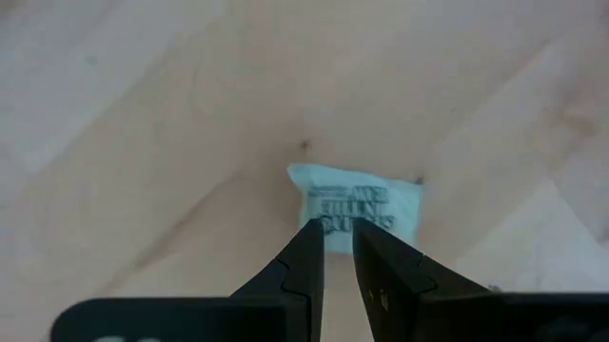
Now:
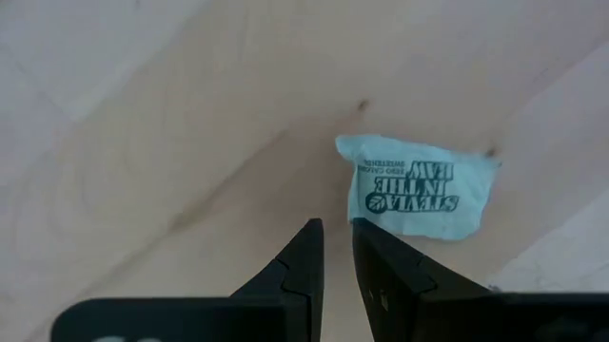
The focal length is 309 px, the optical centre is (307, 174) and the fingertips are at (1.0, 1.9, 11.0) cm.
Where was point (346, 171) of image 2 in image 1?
[296, 197]
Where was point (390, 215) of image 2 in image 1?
[337, 234]
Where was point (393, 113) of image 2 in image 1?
[333, 149]
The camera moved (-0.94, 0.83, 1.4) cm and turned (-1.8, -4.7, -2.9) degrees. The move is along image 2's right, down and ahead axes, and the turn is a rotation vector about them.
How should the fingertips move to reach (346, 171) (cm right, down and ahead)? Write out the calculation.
Same point in image 1: (296, 197)
Lens distortion: small
Corrected for the turn = (296, 197) rotated by (1.8, 4.7, 2.9) degrees = (320, 187)
Shift in x = 320 − 346 = -26 px
Pixels from centre = 320 − 307 = 13 px
Depth = (focal length × move right − pixels from centre × move ahead) ÷ shift = (309 × (-0.94) − 13 × 1.4) ÷ (-26) = (-290.46 − 18.2) ÷ (-26) = -308.66 ÷ (-26) = 11.9 cm
Right of the camera = (x − centre x) × depth ÷ focal length = (346 − 307) × 11.9 ÷ 309 = 1.5 cm
Down from the camera = (y − centre y) × depth ÷ focal length = (171 − 174) × 11.9 ÷ 309 = -0.1 cm
Offset = (right, down, depth) − fingertips = (1.5, -0.1, 11.9) − (1.0, 1.9, 11.0) = (0.5, -2.0, 0.9) cm
Between the fingers? maybe
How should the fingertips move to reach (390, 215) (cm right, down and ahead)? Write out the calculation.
Same point in image 1: (337, 234)
Lens distortion: small
Corrected for the turn = (337, 234) rotated by (1.8, 4.7, 2.9) degrees = (360, 227)
Shift in x = 360 − 390 = -30 px
Pixels from centre = 360 − 307 = 53 px
Depth = (focal length × move right − pixels from centre × move ahead) ÷ shift = (309 × (-0.94) − 53 × 1.4) ÷ (-30) = (-290.46 − 74.2) ÷ (-30) = -364.66 ÷ (-30) = 12.2 cm
Right of the camera = (x − centre x) × depth ÷ focal length = (390 − 307) × 12.2 ÷ 309 = 3.3 cm
Down from the camera = (y − centre y) × depth ÷ focal length = (215 − 174) × 12.2 ÷ 309 = 1.6 cm
Offset = (right, down, depth) − fingertips = (3.3, 1.6, 12.2) − (1.0, 1.9, 11.0) = (2.3, -0.3, 1.2) cm
Between the fingers? maybe
